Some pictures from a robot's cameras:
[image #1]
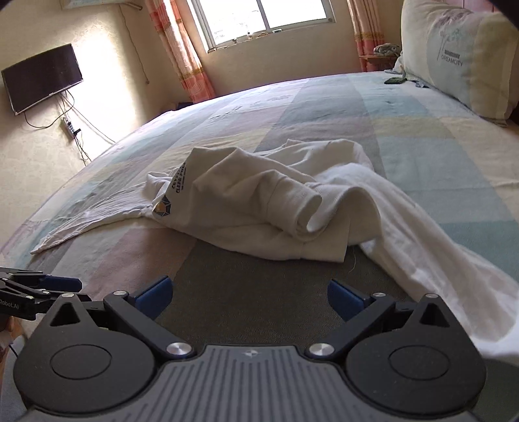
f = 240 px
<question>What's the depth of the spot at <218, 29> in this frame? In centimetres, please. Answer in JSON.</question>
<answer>{"estimate_cm": 204.6}</answer>
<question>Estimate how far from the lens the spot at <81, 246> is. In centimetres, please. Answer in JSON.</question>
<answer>{"estimate_cm": 41.2}</answer>
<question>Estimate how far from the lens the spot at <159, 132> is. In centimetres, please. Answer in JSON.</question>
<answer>{"estimate_cm": 104.8}</answer>
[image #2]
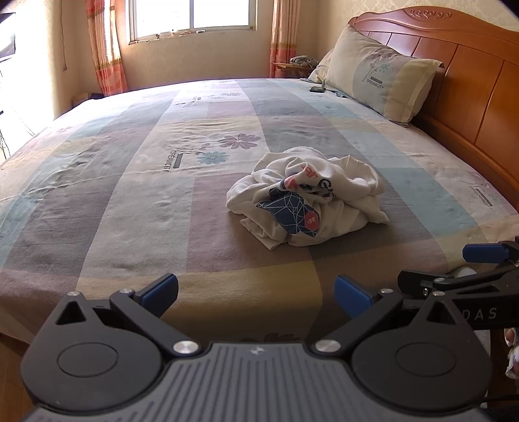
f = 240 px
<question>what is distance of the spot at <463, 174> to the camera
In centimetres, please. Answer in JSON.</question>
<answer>{"estimate_cm": 53.8}</answer>
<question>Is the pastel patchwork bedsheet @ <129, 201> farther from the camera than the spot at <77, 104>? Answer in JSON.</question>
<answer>{"estimate": false}</answer>
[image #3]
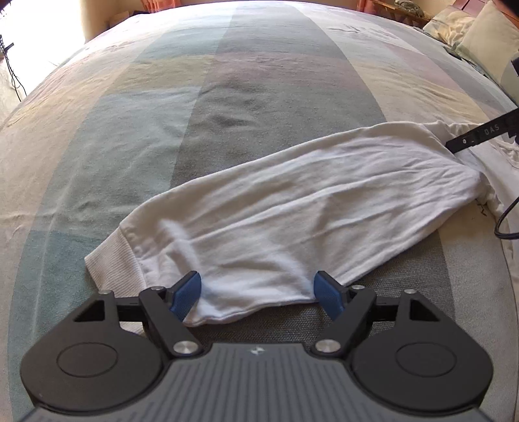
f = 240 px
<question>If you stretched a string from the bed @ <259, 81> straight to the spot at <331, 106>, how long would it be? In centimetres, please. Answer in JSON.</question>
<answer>{"estimate_cm": 10.5}</answer>
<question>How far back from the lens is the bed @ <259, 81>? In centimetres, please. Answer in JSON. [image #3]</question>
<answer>{"estimate_cm": 29.4}</answer>
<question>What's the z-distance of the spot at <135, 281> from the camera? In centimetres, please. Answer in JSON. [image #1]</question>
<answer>{"estimate_cm": 28.1}</answer>
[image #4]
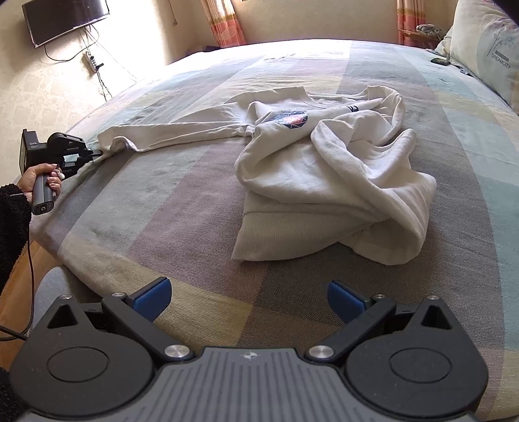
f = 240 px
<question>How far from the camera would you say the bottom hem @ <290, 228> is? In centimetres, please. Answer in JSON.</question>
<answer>{"estimate_cm": 20.4}</answer>
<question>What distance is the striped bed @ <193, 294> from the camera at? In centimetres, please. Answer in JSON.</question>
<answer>{"estimate_cm": 21.3}</answer>
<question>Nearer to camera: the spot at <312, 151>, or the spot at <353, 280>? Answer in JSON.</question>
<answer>{"estimate": "spot at <353, 280>"}</answer>
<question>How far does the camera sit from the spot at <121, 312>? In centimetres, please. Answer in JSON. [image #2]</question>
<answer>{"estimate_cm": 7.5}</answer>
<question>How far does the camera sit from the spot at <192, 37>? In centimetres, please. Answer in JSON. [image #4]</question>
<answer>{"estimate_cm": 225.7}</answer>
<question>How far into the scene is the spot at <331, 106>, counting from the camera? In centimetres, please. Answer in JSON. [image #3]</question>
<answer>{"estimate_cm": 26.4}</answer>
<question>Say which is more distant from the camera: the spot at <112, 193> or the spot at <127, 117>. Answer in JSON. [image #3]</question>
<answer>{"estimate": "spot at <127, 117>"}</answer>
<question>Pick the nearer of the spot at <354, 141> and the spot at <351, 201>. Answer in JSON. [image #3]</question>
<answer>{"estimate": "spot at <351, 201>"}</answer>
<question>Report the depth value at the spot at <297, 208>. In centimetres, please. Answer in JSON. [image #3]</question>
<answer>{"estimate_cm": 17.9}</answer>
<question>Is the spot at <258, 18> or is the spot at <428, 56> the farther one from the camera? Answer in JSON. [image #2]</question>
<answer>{"estimate": "spot at <258, 18>"}</answer>
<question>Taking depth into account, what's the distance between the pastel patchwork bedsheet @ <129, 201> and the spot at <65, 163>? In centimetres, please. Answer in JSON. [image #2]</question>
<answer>{"estimate_cm": 39.5}</answer>
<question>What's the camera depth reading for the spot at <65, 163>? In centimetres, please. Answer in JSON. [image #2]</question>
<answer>{"estimate_cm": 55.1}</answer>
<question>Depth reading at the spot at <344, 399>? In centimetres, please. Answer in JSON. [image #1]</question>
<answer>{"estimate_cm": 3.8}</answer>
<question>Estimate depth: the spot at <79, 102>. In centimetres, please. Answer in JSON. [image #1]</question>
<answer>{"estimate_cm": 153.8}</answer>
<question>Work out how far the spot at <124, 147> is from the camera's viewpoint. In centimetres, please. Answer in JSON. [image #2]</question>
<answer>{"estimate_cm": 60.0}</answer>
